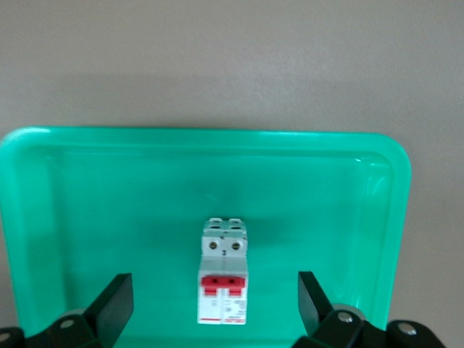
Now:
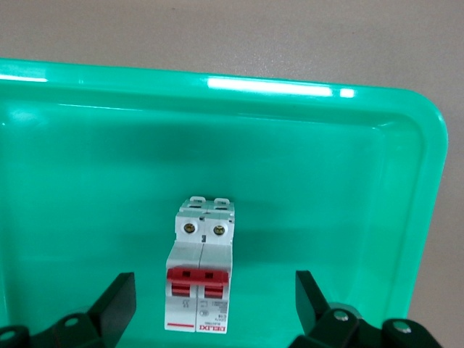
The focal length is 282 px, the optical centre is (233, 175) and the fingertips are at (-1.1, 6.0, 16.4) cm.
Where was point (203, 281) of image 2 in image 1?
[226, 285]
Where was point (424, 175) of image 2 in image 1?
[394, 195]
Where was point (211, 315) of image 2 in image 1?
[233, 310]
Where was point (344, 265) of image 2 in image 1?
[338, 266]
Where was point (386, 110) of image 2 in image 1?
[362, 149]
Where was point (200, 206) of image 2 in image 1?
[219, 227]
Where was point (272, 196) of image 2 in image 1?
[276, 214]
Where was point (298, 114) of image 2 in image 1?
[293, 152]
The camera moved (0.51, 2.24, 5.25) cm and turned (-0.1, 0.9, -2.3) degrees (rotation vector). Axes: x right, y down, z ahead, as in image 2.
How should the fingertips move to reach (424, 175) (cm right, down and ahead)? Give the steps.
In image 1: (394, 195)
Lens distortion: small
Without the rotation = (394, 195) rotated by (0.1, -0.9, 2.3) degrees = (387, 201)
Disparity in x = 387 - 424 = -37 px
Pixels from centre = 387 - 233 = 154 px
Depth = (focal length * move right - pixels from centre * move ahead) / disparity = (282 * 0.51 - 154 * 5.25) / (-37) = (143.82 - 808.5) / (-37) = -664.68 / (-37) = 18.0 cm
Right of the camera ~ 12.4 cm
Down from the camera ~ 0.0 cm
Offset = (right, down, depth) - fingertips = (12.4, 0.0, 18.0) - (-1.1, 6.0, 16.4) = (13.5, -6.0, 1.6) cm
Is that point where the fingertips would close? no
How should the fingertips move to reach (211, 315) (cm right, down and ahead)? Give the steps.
In image 1: (233, 310)
Lens distortion: small
Without the rotation = (233, 310) rotated by (0.1, -0.9, 2.3) degrees = (223, 309)
Disparity in x = 223 - 211 = 12 px
Pixels from centre = 223 - 233 = -10 px
Depth = (focal length * move right - pixels from centre * move ahead) / disparity = (282 * 0.51 - (-10) * 5.25) / 12 = (143.82 - (-52.5)) / 12 = 196.32 / 12 = 16.4 cm
Right of the camera = (x - centre x) * depth / focal length = (211 - 233) * 16.4 / 282 = -1.3 cm
Down from the camera = (y - centre y) * depth / focal length = (315 - 175) * 16.4 / 282 = 8.1 cm
Offset = (right, down, depth) - fingertips = (-1.3, 8.1, 16.4) - (-1.1, 6.0, 16.4) = (-0.2, 2.1, 0.0) cm
Is that point where the fingertips would close? no
